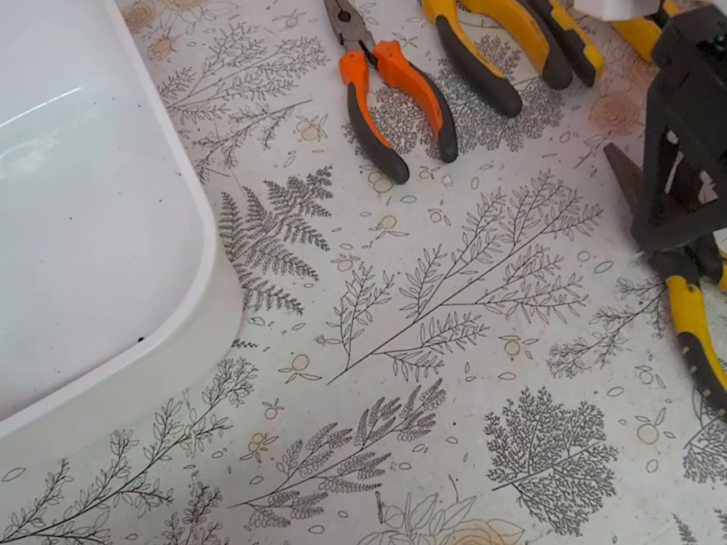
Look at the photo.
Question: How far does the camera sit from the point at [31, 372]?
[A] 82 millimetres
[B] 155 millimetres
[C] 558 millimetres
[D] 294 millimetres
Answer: D

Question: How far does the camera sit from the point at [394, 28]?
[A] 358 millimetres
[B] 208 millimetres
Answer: A

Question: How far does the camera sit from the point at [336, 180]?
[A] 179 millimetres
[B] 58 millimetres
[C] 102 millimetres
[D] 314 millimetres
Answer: D

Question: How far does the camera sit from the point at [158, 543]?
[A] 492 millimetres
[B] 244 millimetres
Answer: B

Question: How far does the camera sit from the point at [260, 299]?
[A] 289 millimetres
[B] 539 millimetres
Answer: A

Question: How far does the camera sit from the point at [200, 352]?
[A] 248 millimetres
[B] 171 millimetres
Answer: A

